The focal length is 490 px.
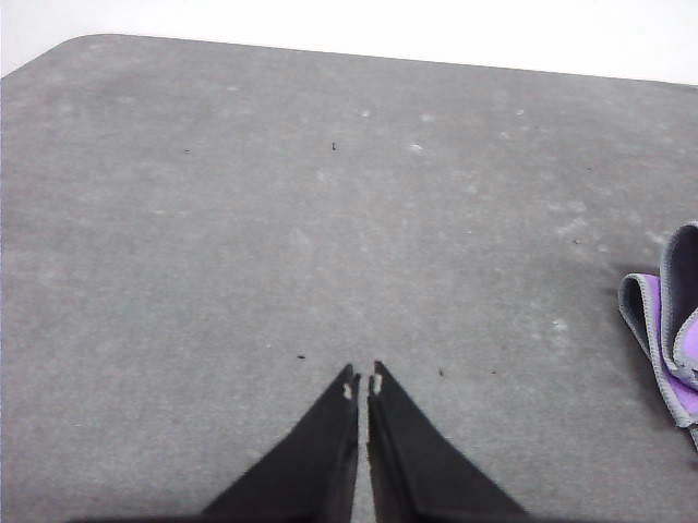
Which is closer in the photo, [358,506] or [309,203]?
[358,506]

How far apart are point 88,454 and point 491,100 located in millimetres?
533

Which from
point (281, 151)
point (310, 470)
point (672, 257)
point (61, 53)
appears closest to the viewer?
point (310, 470)

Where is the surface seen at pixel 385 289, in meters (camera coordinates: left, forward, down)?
(-0.014, 0.305, 0.018)

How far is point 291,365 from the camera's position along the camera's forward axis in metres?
0.252

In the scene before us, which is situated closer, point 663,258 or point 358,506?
point 358,506

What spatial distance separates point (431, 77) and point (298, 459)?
62.0 centimetres

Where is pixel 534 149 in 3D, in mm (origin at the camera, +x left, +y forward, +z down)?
(-168, 485, -109)

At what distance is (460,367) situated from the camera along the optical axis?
0.859 ft

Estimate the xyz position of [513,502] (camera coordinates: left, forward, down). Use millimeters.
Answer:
(-22, 72, 35)

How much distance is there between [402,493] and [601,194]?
1.363 ft

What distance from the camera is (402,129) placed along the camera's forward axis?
0.500 meters

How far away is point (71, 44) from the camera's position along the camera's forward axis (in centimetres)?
61.3

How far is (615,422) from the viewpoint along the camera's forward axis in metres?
0.244

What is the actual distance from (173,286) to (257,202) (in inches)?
4.07

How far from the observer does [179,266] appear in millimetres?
304

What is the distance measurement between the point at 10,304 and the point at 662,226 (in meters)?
0.447

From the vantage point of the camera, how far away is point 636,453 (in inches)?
9.07

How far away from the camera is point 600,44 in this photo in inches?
26.26

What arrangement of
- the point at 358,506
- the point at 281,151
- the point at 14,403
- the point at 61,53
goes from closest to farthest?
1. the point at 358,506
2. the point at 14,403
3. the point at 281,151
4. the point at 61,53

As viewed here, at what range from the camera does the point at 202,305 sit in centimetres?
28.0

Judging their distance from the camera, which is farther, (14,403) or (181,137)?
(181,137)

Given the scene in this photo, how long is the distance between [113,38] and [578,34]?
0.607m
